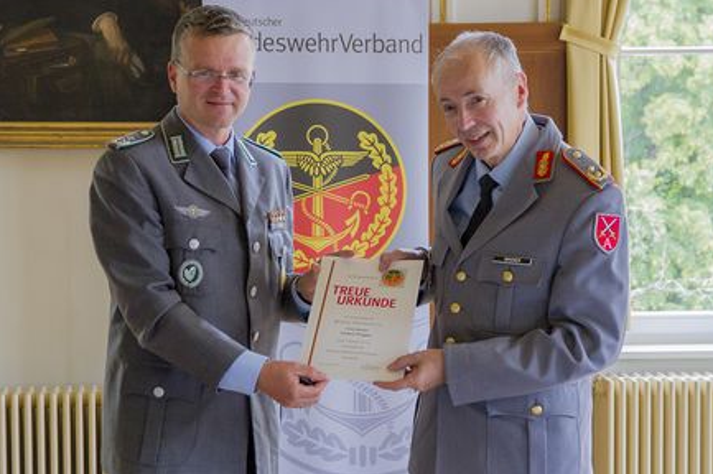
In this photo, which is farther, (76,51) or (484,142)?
(76,51)

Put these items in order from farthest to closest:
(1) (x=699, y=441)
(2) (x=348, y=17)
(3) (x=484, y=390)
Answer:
(1) (x=699, y=441), (2) (x=348, y=17), (3) (x=484, y=390)

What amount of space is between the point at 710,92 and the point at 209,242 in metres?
2.63

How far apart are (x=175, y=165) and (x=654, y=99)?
251 cm

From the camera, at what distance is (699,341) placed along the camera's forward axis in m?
4.28

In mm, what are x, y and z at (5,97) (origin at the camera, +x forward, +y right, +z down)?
(3774, -1157, -459)

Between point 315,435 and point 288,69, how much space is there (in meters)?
1.04

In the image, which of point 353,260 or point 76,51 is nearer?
point 353,260

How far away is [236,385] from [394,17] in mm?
1444

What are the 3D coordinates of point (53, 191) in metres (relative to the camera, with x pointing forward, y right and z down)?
(3.87, -1.02, -0.15)

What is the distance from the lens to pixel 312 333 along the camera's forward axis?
2313 millimetres

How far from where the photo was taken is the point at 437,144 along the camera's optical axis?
3986 mm

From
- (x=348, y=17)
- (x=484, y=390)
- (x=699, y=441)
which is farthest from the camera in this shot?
(x=699, y=441)

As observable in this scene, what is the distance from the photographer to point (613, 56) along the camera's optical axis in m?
3.99

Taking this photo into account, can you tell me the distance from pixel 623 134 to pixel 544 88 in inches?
17.6

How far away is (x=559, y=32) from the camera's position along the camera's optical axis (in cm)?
396

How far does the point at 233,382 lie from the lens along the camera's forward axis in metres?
2.20

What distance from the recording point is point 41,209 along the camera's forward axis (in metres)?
3.87

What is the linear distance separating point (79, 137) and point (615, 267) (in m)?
2.24

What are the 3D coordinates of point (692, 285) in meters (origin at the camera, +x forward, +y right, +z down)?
(4.34, 1.24, 0.18)

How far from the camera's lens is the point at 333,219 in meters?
3.27

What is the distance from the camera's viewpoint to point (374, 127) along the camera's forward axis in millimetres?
3302

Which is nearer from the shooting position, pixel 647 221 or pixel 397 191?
pixel 397 191
